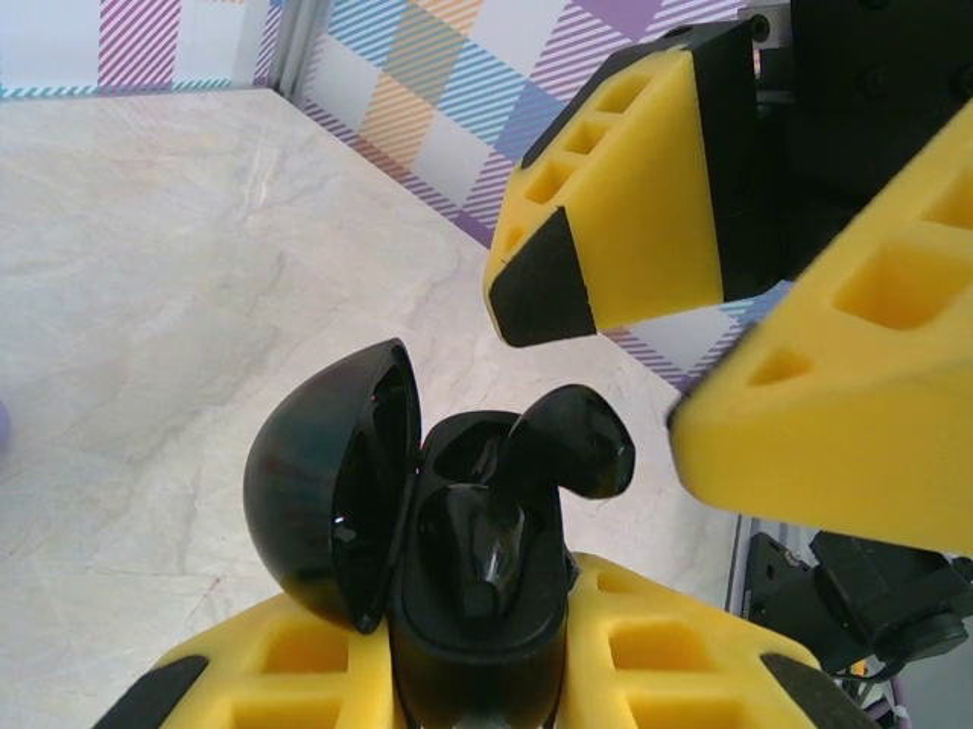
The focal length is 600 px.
If the lid were picked up and set down at the black earbud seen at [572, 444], which way would it have moved across the image: left or right?
right
Do you think the black earbud is too wide for the gripper fingers if they open to 3 cm? Write 1 for yes and 0 for no.
0
